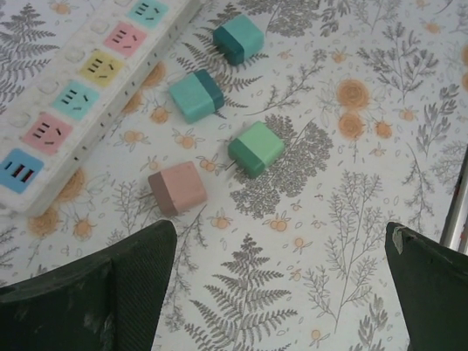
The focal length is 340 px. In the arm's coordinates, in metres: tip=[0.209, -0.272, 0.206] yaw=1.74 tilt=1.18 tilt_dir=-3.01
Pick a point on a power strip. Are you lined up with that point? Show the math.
Power strip: pixel (63, 114)
Spot straight below the gripper: (262, 265)
Gap right in the picture ≈ -0.197 m
Gap up in the picture ≈ 0.136 m
Picture right, in the arm's axes = (cos(yaw), sin(yaw)) = (cos(1.74), sin(1.74)) = (-0.168, 0.986)
Picture up, in the arm's axes = (-sin(yaw), cos(yaw)) = (-0.986, -0.168)
Move = gap right · picture right + gap up · picture up = -0.197 · (-0.168, 0.986) + 0.136 · (-0.986, -0.168) = (-0.101, -0.217) m
Target = tip + move = (0.209, -0.272) + (-0.101, -0.217) = (0.108, -0.489) m
Length of the move = √((-0.101)² + (-0.217)²) = 0.239 m
Lined up (within 0.02 m)? 0.239 ≥ 0.02, so no
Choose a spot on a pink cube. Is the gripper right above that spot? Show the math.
Pink cube: pixel (177, 187)
Spot straight below the gripper: (262, 265)
Gap right in the picture ≈ -0.083 m
Gap up in the picture ≈ 0.069 m
Picture right, in the arm's axes = (cos(yaw), sin(yaw)) = (cos(1.74), sin(1.74)) = (-0.168, 0.986)
Picture up, in the arm's axes = (-sin(yaw), cos(yaw)) = (-0.986, -0.168)
Move = gap right · picture right + gap up · picture up = -0.083 · (-0.168, 0.986) + 0.069 · (-0.986, -0.168) = (-0.054, -0.093) m
Target = tip + move = (0.209, -0.272) + (-0.054, -0.093) = (0.155, -0.365) m
Length of the move = √((-0.054)² + (-0.093)²) = 0.108 m
Lined up (within 0.02 m)? 0.108 ≥ 0.02, so no
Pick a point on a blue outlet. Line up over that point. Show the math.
Blue outlet: pixel (148, 10)
Spot straight below the gripper: (262, 265)
Gap right in the picture ≈ -0.131 m
Gap up in the picture ≈ 0.267 m
Picture right, in the arm's axes = (cos(yaw), sin(yaw)) = (cos(1.74), sin(1.74)) = (-0.168, 0.986)
Picture up, in the arm's axes = (-sin(yaw), cos(yaw)) = (-0.986, -0.168)
Move = gap right · picture right + gap up · picture up = -0.131 · (-0.168, 0.986) + 0.267 · (-0.986, -0.168) = (-0.241, -0.174) m
Target = tip + move = (0.209, -0.272) + (-0.241, -0.174) = (-0.032, -0.446) m
Length of the move = √((-0.241)² + (-0.174)²) = 0.297 m
Lined up already (within 0.02 m)? 0.297 ≥ 0.02, so no
